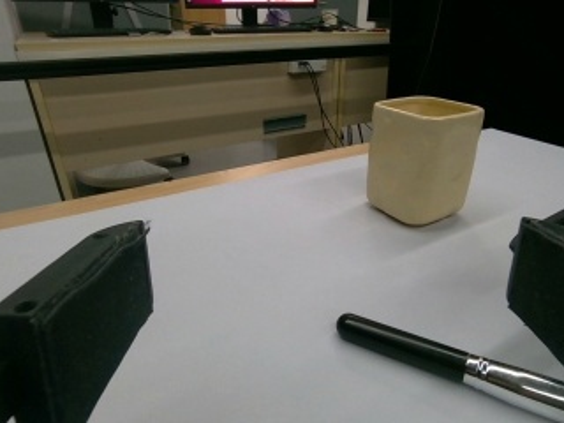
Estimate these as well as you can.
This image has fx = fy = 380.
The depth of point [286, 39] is 1.439 meters.
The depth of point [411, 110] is 0.400 meters.
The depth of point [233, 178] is 0.566 meters.
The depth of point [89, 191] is 1.892 meters.
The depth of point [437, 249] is 0.343 meters.
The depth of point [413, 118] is 0.330 meters.
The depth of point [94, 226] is 0.390 meters.
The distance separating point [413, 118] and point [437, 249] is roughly 0.119 meters.
